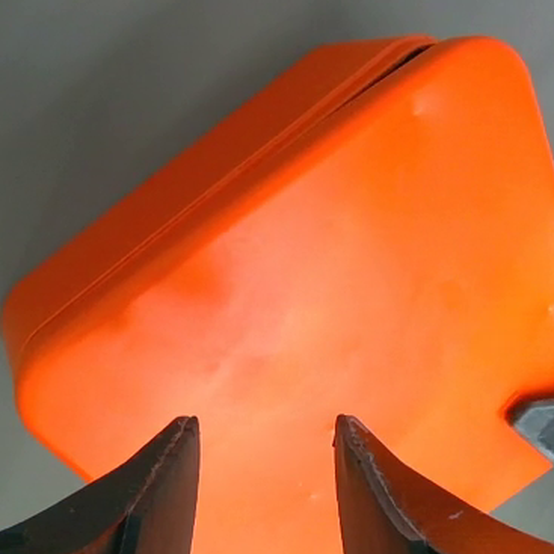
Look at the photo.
What is the separation between the fingertips and the orange box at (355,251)? Roughly is fine. Answer: Approximately 6 centimeters.
